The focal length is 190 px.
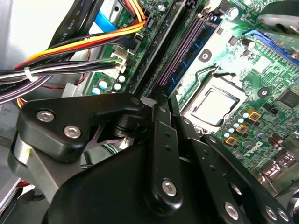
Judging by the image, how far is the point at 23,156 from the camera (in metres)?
0.074

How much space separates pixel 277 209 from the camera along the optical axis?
0.276ft

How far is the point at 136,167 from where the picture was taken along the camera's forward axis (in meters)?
0.076

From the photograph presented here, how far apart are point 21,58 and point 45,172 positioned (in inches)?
6.38

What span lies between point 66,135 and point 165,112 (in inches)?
2.90

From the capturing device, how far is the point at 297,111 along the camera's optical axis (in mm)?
196

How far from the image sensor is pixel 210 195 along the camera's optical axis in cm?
7.0

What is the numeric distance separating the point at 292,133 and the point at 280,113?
0.118 ft

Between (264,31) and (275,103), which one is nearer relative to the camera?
(264,31)

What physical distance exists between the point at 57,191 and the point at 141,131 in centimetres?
5.6

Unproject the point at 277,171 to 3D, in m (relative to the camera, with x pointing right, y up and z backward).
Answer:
(0.162, -0.078, -0.231)

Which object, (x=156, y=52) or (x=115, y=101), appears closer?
(x=115, y=101)

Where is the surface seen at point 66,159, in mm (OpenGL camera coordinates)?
(-31, -19, -70)

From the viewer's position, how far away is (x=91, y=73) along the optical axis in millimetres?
179

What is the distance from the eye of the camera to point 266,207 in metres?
0.081

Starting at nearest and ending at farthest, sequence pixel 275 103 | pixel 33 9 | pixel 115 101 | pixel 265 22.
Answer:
pixel 115 101 < pixel 265 22 < pixel 33 9 < pixel 275 103

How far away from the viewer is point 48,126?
69mm
